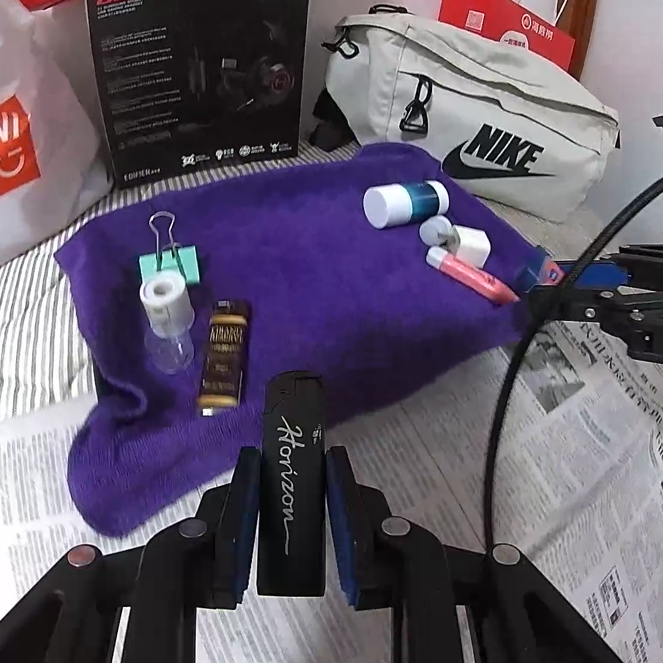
From the image, the width of the white tape roll at pixel (166, 301) is estimated at 1.1 in.
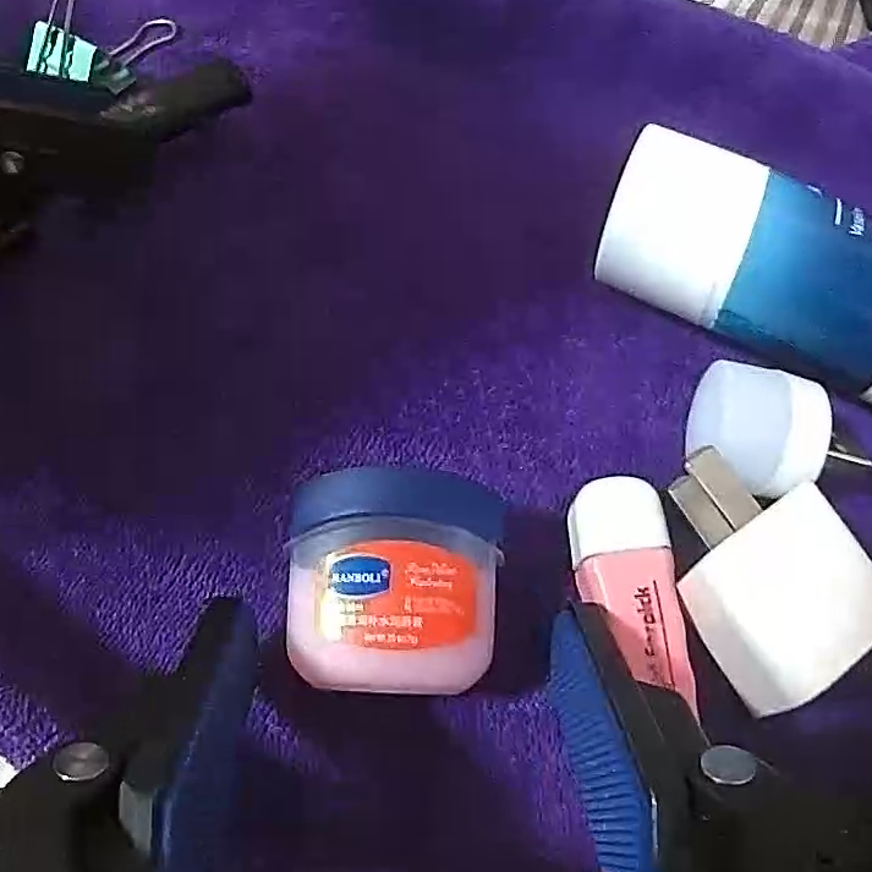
From the image, the width of the lip balm jar at pixel (393, 553) is estimated at 1.3 in.
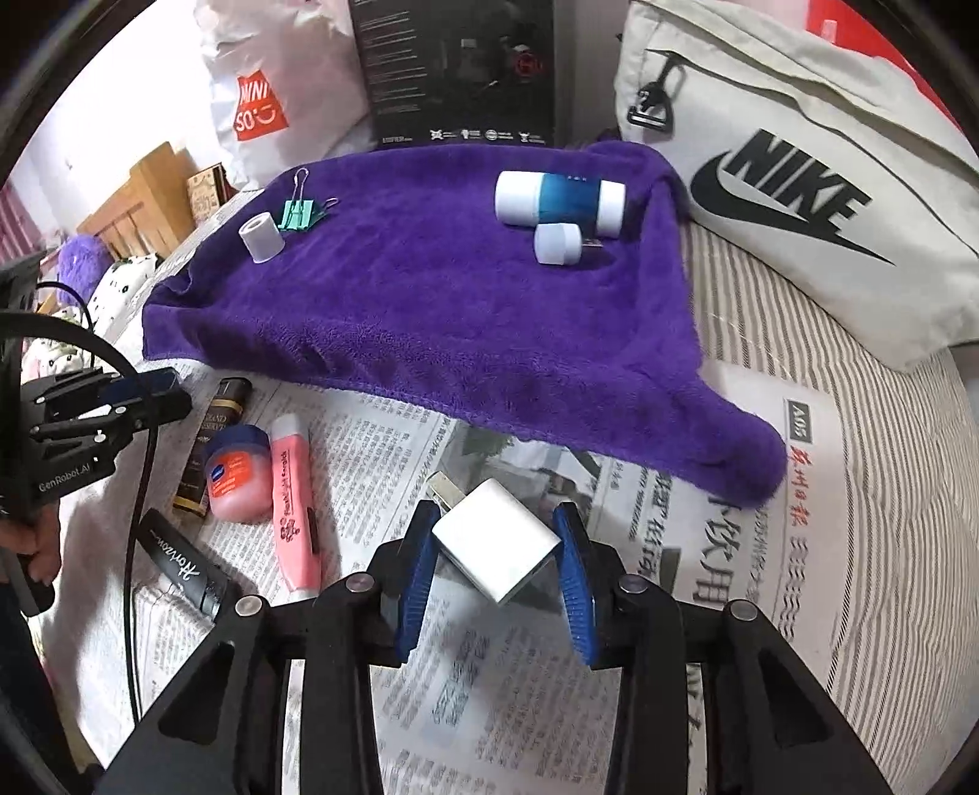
From the image, the width of the white charger at pixel (487, 534) is estimated at 1.0 in.
